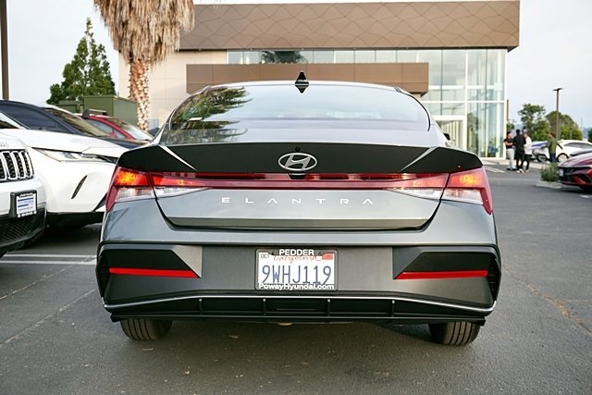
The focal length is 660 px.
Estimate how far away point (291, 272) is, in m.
2.490
